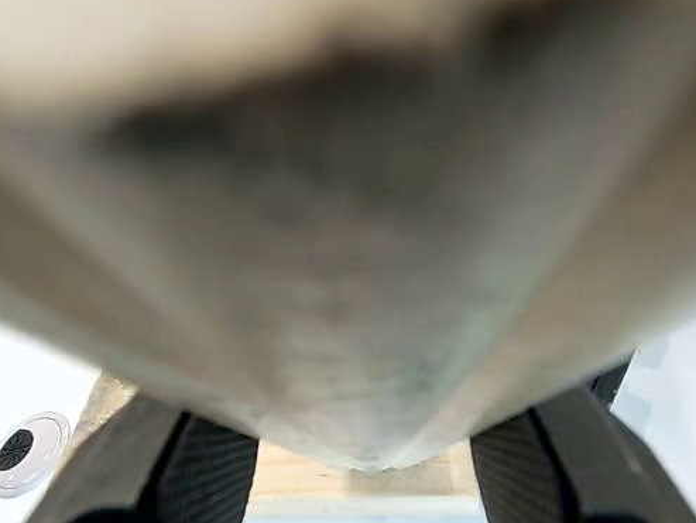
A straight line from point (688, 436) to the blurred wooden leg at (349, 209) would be 25.7 cm long.
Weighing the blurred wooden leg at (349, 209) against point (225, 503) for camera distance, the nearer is the blurred wooden leg at (349, 209).
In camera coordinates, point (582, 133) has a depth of 3.7 cm.
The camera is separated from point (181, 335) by 5.4 cm.
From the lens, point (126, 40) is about 3.9 cm away.
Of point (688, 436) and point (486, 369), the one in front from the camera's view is point (486, 369).
